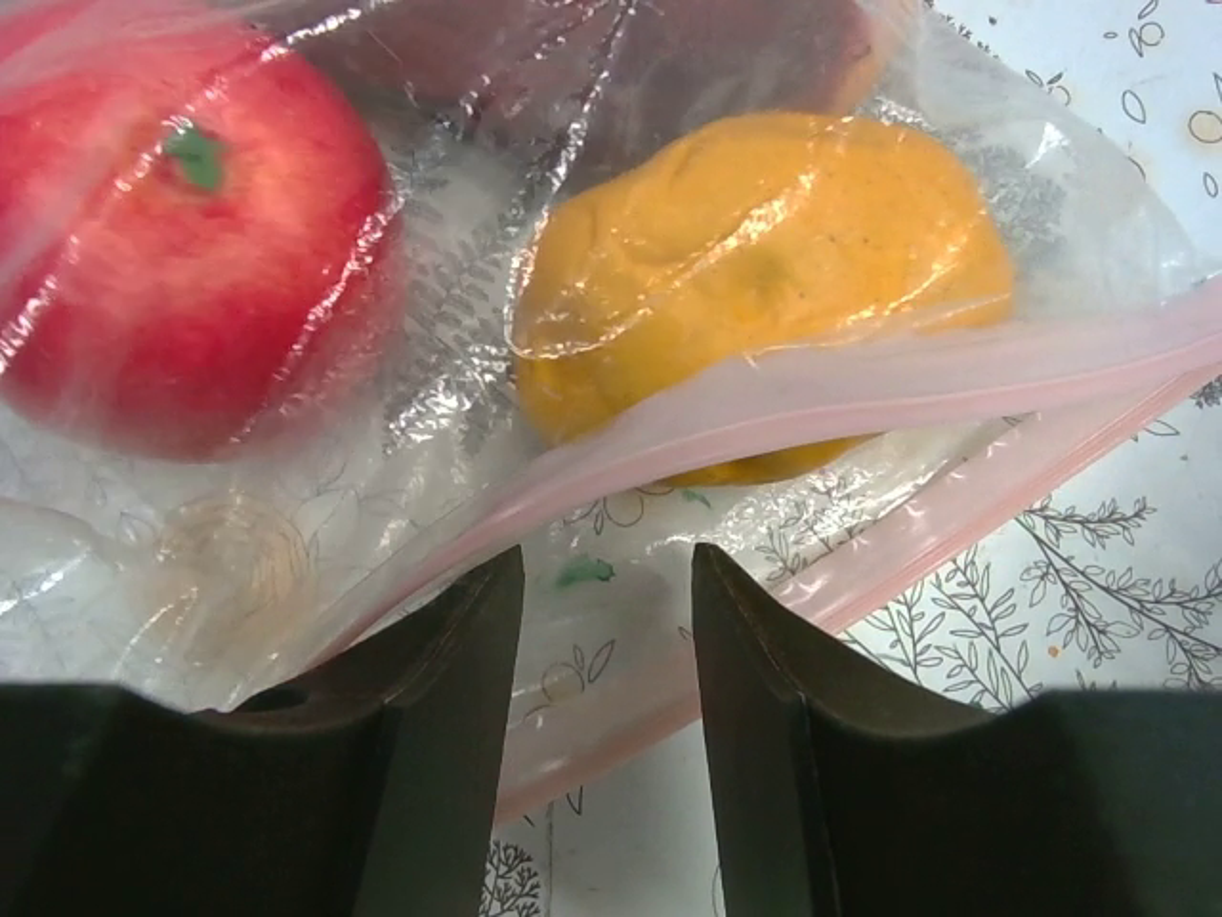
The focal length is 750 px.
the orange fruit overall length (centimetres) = 9.0
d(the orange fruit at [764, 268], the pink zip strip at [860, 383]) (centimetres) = 2.6
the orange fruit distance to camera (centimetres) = 13.0
